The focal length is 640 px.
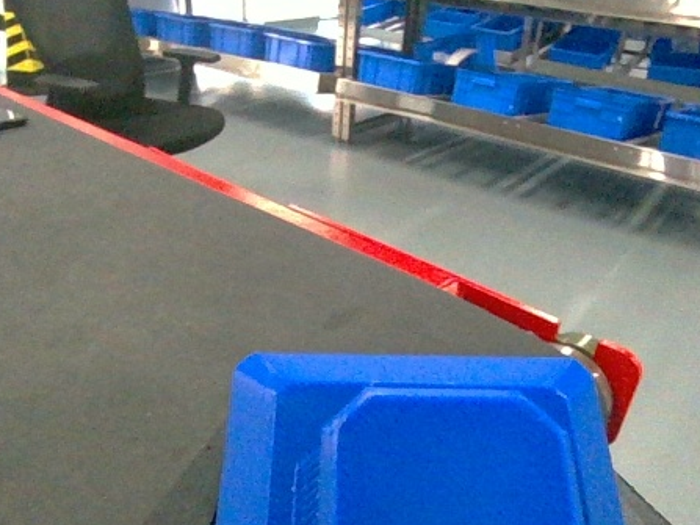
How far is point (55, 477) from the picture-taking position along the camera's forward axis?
352mm

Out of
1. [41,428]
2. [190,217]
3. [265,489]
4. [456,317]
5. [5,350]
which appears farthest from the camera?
[190,217]

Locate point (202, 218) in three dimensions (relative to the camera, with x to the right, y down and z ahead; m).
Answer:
(-0.158, -0.046, 0.682)

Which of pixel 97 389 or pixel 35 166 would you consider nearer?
pixel 97 389

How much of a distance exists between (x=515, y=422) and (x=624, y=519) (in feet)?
0.06

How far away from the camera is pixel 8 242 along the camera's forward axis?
2.017ft

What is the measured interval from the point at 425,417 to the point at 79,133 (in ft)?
3.10

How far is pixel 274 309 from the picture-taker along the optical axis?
52.6 cm

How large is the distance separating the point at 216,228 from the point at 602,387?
15.74 inches

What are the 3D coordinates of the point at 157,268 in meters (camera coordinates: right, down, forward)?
(-0.176, 0.006, 0.580)

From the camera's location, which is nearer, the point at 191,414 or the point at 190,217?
the point at 191,414

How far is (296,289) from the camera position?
557mm

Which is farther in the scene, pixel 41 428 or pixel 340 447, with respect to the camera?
pixel 41 428

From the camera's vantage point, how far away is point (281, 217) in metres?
0.70

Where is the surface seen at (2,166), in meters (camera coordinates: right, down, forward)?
(-0.432, -0.119, 0.789)

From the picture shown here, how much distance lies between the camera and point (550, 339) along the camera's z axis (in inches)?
21.36

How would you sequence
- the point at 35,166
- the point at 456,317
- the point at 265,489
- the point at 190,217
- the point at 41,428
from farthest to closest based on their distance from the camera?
the point at 35,166 → the point at 190,217 → the point at 456,317 → the point at 41,428 → the point at 265,489

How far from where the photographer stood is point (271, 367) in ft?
0.23

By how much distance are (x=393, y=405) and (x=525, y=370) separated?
0.02m

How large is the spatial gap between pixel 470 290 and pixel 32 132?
67.7 centimetres

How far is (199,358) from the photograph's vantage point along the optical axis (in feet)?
1.52

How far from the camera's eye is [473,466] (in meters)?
0.07
